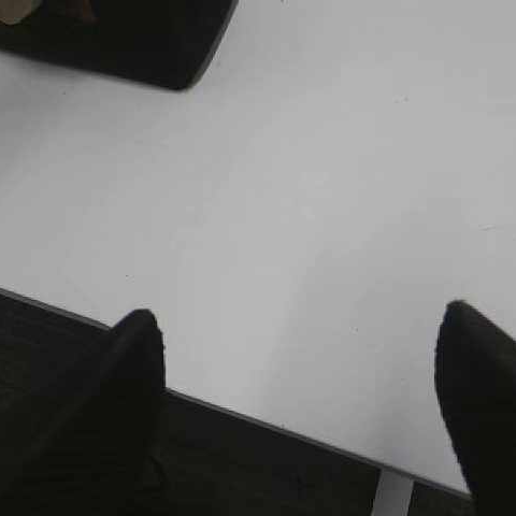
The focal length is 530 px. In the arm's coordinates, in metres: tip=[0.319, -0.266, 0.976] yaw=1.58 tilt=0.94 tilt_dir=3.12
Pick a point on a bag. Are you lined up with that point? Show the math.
Bag: at (133, 37)
Going straight down, the gripper lands at: (283, 458)
Offset right in the image ≈ -0.111 m
Offset up in the image ≈ 0.288 m
Image right, in the arm's axes = (cos(yaw), sin(yaw)) = (cos(1.58), sin(1.58)) = (-0.009, 1.000)
Image up, in the arm's axes = (-sin(yaw), cos(yaw)) = (-1.000, -0.009)
Move = offset right × image right + offset up × image up = -0.111 × (-0.009, 1.000) + 0.288 × (-1.000, -0.009) = (-0.287, -0.114) m
Goal = tip + move = (0.319, -0.266) + (-0.287, -0.114) = (0.032, -0.380) m
Length of the move = √((-0.287)² + (-0.114)²) = 0.309 m
Lined up (within 0.02 m)? 0.309 ≥ 0.02, so no
